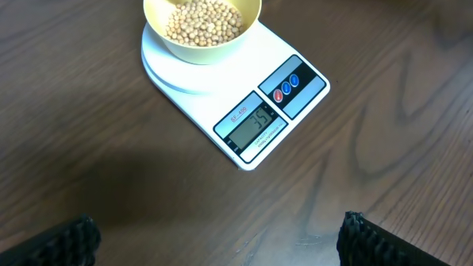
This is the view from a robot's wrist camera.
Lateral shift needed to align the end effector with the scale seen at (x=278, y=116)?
Right 6.5 cm

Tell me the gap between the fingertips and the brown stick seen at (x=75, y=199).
Can't see any brown stick

